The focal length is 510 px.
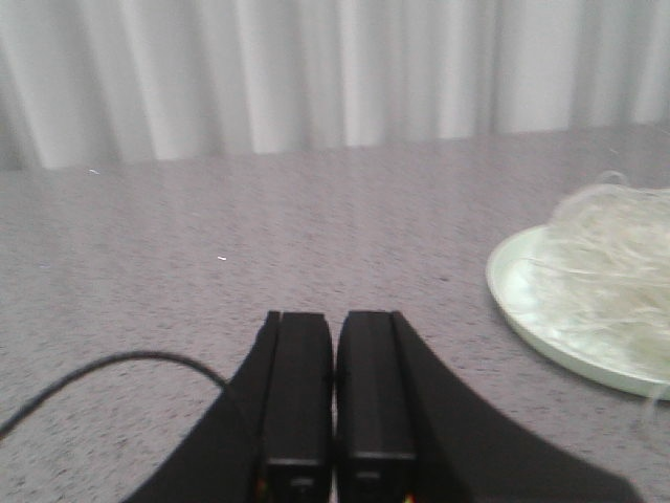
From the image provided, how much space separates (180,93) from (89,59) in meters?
0.118

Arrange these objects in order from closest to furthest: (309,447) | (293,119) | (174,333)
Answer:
(309,447) < (174,333) < (293,119)

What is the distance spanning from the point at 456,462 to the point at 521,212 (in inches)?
17.98

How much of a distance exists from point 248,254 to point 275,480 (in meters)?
0.382

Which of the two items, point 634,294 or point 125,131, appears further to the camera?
point 125,131

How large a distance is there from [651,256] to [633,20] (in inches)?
19.17

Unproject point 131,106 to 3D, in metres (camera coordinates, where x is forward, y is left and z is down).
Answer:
(0.683, 0.270, -0.161)

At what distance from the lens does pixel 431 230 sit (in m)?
0.467

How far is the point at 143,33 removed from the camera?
24.69 inches

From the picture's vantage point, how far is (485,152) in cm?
64.4

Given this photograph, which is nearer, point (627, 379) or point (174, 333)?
point (627, 379)

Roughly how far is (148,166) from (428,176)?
37.0cm

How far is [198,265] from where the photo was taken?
436 mm

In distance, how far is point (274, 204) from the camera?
54.0 centimetres

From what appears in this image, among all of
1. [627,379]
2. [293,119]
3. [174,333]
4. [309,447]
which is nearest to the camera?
[309,447]

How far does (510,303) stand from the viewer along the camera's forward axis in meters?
0.354

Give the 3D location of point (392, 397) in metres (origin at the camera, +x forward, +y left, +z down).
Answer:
(0.088, -0.010, 0.029)

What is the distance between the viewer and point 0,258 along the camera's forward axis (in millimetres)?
472

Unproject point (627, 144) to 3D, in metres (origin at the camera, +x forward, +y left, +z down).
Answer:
(0.639, -0.360, -0.104)

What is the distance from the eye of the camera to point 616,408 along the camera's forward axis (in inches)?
10.78

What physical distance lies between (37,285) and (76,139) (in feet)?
1.067

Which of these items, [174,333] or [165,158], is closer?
[174,333]

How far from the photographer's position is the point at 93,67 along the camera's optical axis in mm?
664
